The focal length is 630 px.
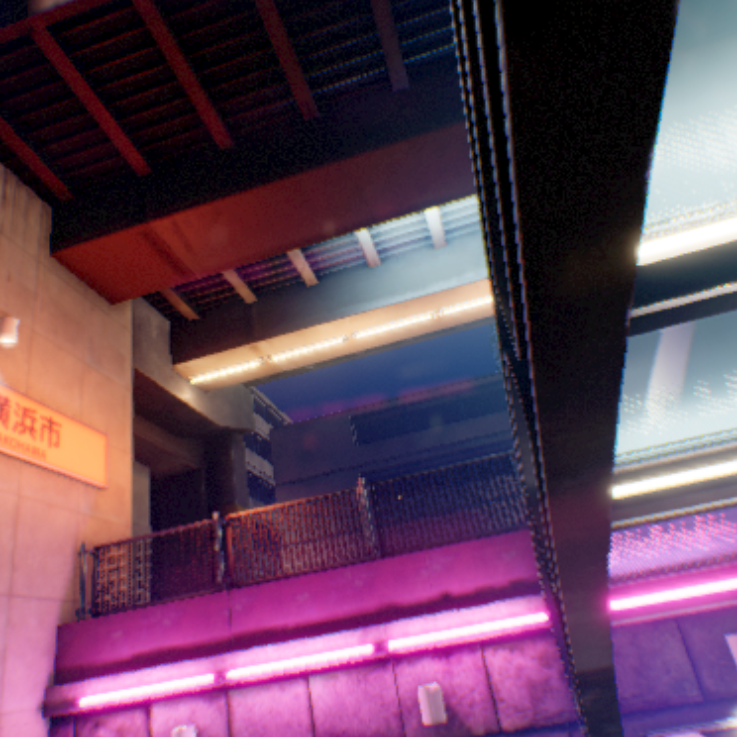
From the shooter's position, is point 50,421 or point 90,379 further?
point 90,379

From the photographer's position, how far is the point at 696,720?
7770 mm

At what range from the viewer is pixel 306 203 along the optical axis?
478 inches

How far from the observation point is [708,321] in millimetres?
30360

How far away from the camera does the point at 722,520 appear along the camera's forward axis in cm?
849

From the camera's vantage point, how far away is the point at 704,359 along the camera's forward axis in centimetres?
2976

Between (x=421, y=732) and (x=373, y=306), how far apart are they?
10164mm

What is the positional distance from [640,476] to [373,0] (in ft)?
28.5

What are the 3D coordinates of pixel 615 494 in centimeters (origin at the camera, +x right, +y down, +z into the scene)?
(182, 92, 484)

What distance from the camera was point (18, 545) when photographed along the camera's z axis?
9596 millimetres

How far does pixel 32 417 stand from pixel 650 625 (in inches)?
382

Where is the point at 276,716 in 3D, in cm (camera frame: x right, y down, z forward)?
(-127, 469, 877)

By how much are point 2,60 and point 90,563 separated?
28.6ft

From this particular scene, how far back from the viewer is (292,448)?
32786mm

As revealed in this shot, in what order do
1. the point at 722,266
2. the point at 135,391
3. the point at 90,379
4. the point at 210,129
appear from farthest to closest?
1. the point at 135,391
2. the point at 90,379
3. the point at 210,129
4. the point at 722,266

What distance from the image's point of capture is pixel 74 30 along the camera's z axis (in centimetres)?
992

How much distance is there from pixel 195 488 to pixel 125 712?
1140cm

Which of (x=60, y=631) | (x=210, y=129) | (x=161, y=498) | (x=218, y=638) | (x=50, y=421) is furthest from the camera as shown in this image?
(x=161, y=498)

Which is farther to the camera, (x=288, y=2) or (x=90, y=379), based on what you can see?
(x=90, y=379)

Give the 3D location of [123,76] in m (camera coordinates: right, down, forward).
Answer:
(-4.35, -5.20, 10.85)

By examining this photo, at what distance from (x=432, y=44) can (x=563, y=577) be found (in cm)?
1041

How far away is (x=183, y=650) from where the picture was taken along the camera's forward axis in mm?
9432

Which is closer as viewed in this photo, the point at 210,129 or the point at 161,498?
the point at 210,129
